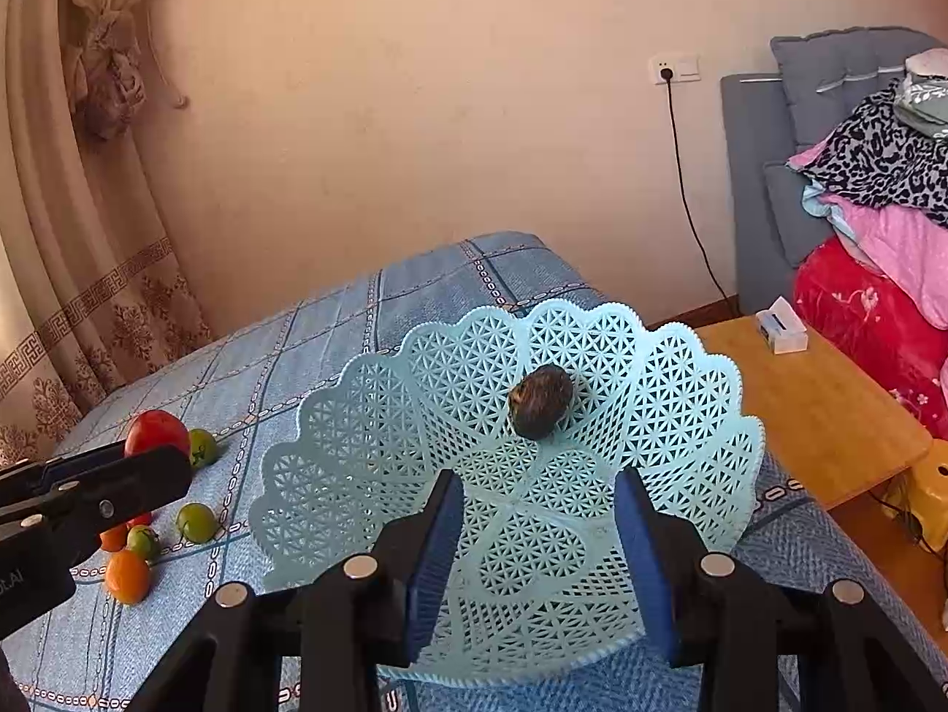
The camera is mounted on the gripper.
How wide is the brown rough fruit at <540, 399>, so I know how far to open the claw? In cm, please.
2.7 cm

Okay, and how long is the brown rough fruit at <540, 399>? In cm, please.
3.9 cm

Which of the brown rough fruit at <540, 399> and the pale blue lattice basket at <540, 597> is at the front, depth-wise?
The pale blue lattice basket

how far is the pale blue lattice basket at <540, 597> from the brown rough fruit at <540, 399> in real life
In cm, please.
9.7 cm

